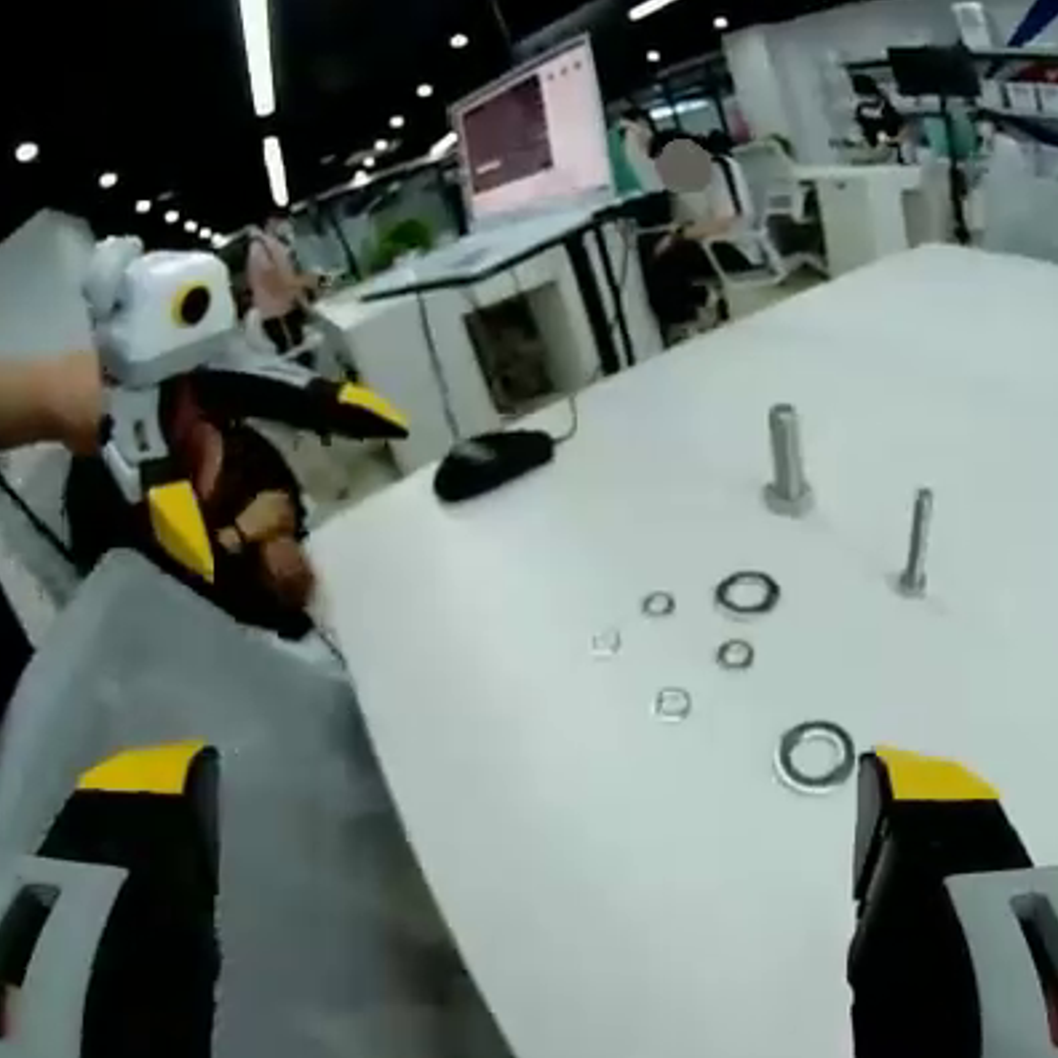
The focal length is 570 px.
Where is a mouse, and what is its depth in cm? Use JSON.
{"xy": [482, 460], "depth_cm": 46.7}
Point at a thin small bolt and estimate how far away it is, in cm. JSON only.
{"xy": [786, 492], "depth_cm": 31.5}
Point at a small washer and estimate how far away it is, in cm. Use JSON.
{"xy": [797, 733], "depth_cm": 20.7}
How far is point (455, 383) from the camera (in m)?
1.99
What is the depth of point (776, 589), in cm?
28.0
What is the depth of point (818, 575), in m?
0.28
